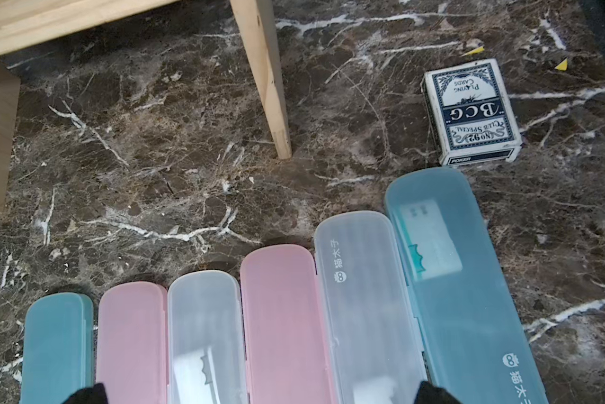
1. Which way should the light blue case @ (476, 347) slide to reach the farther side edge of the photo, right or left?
left
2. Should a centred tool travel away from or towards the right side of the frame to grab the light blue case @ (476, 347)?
towards
